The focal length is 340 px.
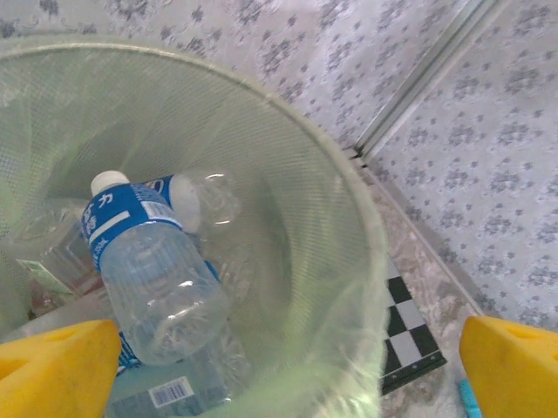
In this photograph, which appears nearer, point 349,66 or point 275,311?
point 275,311

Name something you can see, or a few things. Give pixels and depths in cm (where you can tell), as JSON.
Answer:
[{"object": "bin", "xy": [335, 174], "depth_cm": 25.6}, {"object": "clear bottle", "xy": [153, 279]}]

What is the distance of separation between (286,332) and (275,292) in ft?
0.153

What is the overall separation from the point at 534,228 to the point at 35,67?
0.722 m

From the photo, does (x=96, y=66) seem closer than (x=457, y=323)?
Yes

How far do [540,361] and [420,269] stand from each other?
2.015 feet

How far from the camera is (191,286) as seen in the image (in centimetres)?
21.7

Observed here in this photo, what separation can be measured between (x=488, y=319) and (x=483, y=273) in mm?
711

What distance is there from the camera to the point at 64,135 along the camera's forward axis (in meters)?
0.251

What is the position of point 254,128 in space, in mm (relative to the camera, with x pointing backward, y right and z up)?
(-282, -24, 67)

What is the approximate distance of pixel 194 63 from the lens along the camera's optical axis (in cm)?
25.8

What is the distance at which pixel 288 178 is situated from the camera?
0.957 feet

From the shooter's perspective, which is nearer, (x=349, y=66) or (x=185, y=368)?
(x=185, y=368)

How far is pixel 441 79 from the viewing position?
64.5cm

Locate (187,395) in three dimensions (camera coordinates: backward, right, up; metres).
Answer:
(-0.244, -0.069, -0.134)

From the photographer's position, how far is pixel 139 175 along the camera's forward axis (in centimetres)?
31.9

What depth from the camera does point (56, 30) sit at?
0.833 ft

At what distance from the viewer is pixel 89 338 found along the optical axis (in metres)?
0.081
